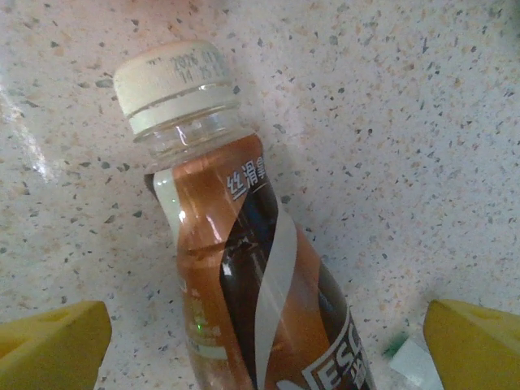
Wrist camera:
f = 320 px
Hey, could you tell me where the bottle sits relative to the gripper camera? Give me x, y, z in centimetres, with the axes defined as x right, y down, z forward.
(0.2, 3.3, 8.3)
